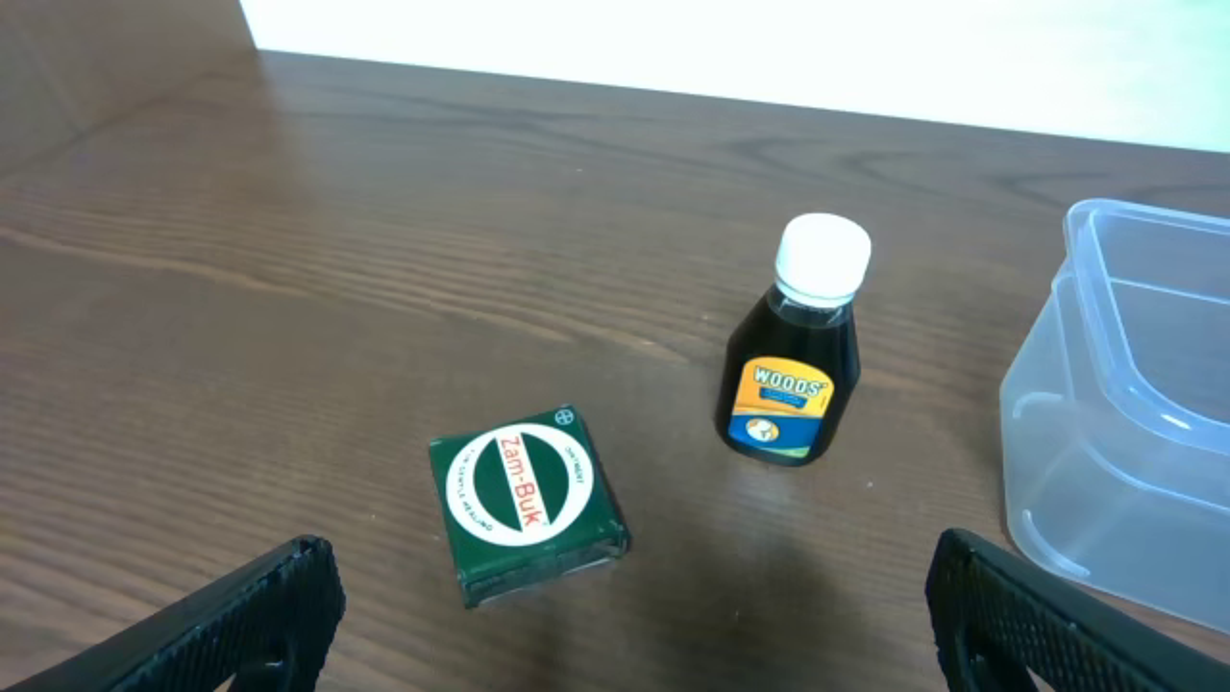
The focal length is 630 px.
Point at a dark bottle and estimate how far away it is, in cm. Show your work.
Location: (792, 348)
Edges: (748, 316), (857, 363)
Apparent span = sqrt((857 - 748)^2 + (363 - 316)^2) = 119 px
True span: about 4.6 cm
Distance from the camera = focal length * true span / apparent span = 630 * 4.6 / 119 = 24.4 cm
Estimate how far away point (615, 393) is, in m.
0.311
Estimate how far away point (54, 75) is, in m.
0.479
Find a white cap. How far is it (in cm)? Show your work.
Location: (827, 243)
Edges: (811, 304), (833, 216)
Apparent span = sqrt((833 - 811)^2 + (304 - 216)^2) = 91 px
True span: about 3.2 cm
Distance from the camera = focal length * true span / apparent span = 630 * 3.2 / 91 = 22.2 cm
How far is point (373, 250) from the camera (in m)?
0.395
